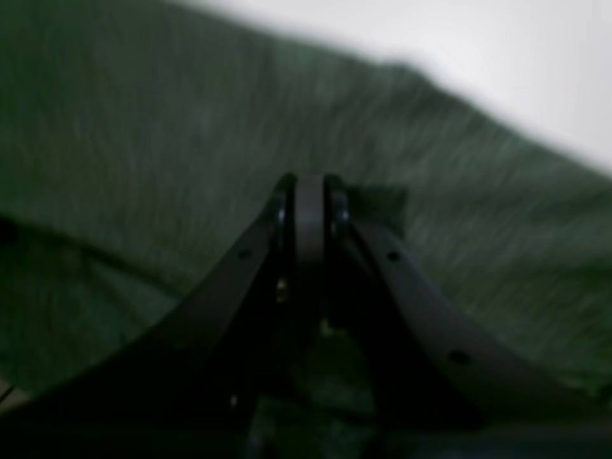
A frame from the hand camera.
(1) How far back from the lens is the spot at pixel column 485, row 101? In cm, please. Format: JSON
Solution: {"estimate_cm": 11.6}
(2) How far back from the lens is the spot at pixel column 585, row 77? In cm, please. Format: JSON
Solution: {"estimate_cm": 10.8}
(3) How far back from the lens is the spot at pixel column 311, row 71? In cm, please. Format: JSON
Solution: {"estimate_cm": 12.6}
